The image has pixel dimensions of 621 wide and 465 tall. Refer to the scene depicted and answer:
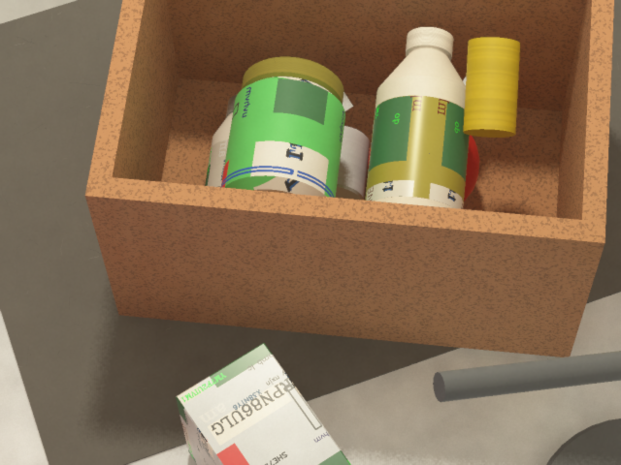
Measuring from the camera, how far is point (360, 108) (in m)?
1.210

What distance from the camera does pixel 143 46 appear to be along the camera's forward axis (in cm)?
106.3

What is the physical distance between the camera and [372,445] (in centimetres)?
110.2

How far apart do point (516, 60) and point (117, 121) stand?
247 mm

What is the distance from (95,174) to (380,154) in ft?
0.586

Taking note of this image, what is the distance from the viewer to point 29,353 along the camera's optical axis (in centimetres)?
113.3

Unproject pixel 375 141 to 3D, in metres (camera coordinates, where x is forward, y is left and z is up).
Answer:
(1.066, -0.040, 0.057)

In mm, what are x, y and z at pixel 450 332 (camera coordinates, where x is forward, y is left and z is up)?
(1110, -91, -65)

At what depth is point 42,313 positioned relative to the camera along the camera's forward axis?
1.146 m

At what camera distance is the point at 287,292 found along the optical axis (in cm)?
108.1

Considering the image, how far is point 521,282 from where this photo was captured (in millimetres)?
1031

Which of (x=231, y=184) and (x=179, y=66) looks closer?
(x=231, y=184)

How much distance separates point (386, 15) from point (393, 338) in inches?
8.39

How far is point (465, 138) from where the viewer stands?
1065 millimetres

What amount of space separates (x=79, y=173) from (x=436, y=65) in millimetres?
276

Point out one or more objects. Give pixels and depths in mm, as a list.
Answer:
- bottle (420,128): 1049 mm
- cylinder (491,87): 1045 mm

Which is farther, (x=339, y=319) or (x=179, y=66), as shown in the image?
(x=179, y=66)

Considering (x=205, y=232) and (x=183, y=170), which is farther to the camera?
(x=183, y=170)
